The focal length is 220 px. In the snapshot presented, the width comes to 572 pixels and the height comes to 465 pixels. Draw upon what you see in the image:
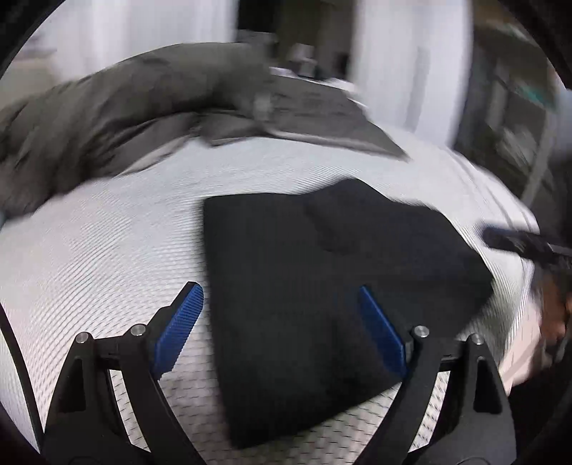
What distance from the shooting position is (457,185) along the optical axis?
0.463m

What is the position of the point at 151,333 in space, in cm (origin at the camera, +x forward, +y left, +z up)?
(6.5, 4.9, -4.0)

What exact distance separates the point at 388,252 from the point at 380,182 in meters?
0.251

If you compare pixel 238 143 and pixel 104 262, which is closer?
pixel 104 262

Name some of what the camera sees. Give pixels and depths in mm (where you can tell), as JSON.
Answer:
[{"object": "black pants", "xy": [322, 287]}, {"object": "bed", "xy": [107, 250], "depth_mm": 225}]

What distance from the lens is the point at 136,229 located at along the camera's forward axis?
266 mm

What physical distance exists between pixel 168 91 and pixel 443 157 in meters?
0.974

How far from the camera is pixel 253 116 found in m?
0.587

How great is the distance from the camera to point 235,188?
1.201 ft

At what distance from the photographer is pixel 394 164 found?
0.510m

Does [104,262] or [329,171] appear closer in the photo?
[104,262]

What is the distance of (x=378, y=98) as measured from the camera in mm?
1588

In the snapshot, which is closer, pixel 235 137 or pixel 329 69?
pixel 235 137

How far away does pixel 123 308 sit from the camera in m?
0.166

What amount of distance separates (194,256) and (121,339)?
0.181 meters

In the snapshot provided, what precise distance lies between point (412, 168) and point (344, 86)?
1067 millimetres

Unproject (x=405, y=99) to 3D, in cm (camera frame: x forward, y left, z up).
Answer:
(160.3, -122.2, 124.6)

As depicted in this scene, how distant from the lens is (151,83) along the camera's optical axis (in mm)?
427
